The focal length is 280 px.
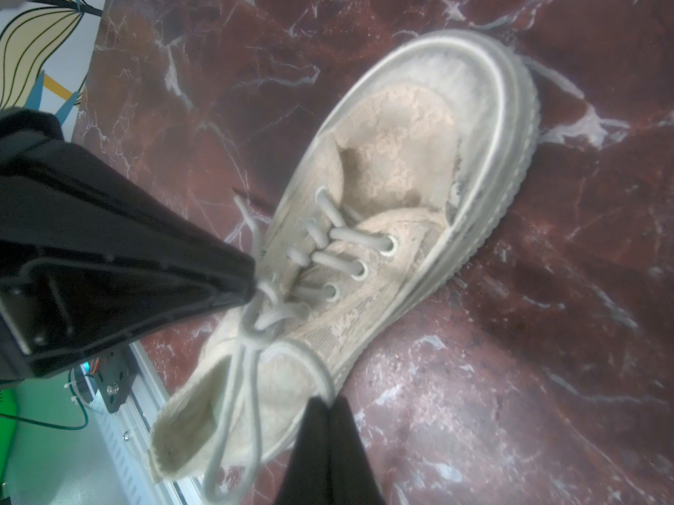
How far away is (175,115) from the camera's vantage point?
0.932 feet

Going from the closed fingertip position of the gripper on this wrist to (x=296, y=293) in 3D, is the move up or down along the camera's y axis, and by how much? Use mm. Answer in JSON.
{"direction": "up", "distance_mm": 32}

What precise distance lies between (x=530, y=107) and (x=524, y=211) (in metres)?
0.05

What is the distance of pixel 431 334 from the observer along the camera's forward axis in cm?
16.0

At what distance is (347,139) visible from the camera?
13.6 centimetres

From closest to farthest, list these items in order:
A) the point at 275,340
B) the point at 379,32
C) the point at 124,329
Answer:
the point at 124,329 → the point at 275,340 → the point at 379,32

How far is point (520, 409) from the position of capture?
5.52 inches

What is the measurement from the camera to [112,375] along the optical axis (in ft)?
1.03

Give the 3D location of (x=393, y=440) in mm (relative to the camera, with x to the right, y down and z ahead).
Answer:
(33, 103, 170)

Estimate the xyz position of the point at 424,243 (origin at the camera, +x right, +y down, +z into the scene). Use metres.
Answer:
(0.036, -0.004, 0.119)

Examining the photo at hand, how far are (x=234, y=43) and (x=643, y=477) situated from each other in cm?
35.3

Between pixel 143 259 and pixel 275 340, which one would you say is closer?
pixel 143 259

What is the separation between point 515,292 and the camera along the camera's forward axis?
142 mm

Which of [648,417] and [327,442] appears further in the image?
[648,417]

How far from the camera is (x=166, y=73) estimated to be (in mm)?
294

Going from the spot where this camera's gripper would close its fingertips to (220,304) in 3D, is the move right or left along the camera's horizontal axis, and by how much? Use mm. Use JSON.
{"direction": "left", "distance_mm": 44}

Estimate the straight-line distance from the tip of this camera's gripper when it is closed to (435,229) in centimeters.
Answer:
7.5

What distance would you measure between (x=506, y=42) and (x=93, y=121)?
498 mm

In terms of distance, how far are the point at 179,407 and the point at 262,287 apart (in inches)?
3.27

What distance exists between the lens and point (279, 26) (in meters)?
0.22

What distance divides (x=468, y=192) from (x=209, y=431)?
0.551 feet

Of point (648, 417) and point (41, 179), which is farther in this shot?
point (648, 417)

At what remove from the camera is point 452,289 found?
155mm

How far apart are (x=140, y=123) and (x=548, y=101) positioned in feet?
1.26

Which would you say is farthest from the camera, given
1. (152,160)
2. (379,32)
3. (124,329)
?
(152,160)

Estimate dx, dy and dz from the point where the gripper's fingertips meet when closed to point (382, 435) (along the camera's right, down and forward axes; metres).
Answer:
(0.031, 0.053, 0.077)

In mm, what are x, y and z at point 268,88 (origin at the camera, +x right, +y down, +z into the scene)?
(-54, -121, 221)
